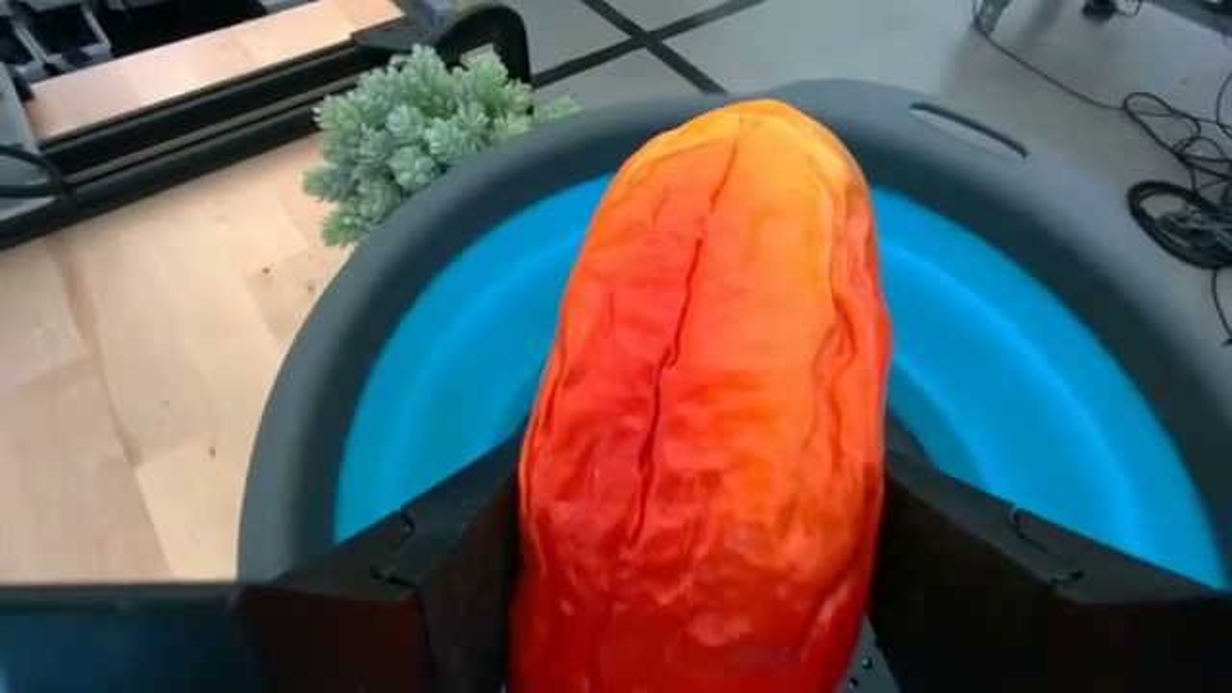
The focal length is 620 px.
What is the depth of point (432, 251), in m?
0.15
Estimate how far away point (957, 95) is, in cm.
202.7
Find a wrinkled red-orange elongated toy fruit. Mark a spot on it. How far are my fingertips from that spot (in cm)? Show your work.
Where the fingertips would meet: at (679, 456), depth ≈ 10.9 cm
Wrinkled red-orange elongated toy fruit: at (699, 472), depth ≈ 7.4 cm
Ahead = object depth - fingertip depth = 7.4 - 10.9 = -3.5 cm
Right of the fingertips ≈ -0.1 cm
Down from the fingertips ≈ -0.4 cm
Straight-line distance = √(ahead² + right² + down²) = √((-3.5)² + (-0.1)² + (-0.4)²) = 3.5 cm
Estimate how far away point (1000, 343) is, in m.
0.17
